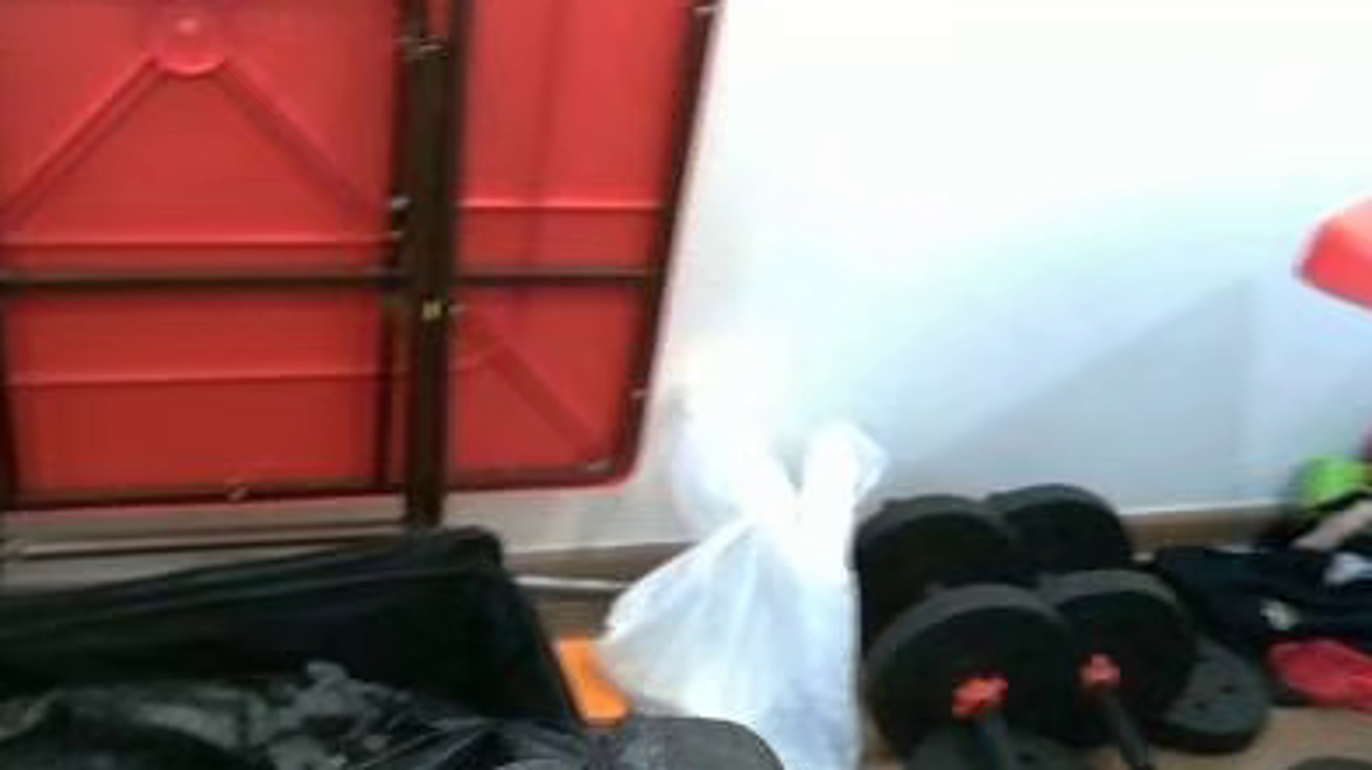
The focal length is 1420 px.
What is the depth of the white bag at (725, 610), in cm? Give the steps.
Real span ≈ 22.1 cm
Opposite edges: (618, 601), (855, 623)
Span in the image = √((855 - 618)² + (623 - 601)²) = 238 px
Depth = focal length · real span / span in the image = 1420 · 22.1 / 238 = 131.9 cm
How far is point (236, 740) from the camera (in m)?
1.003
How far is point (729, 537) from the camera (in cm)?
131.6
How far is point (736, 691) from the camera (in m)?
1.310
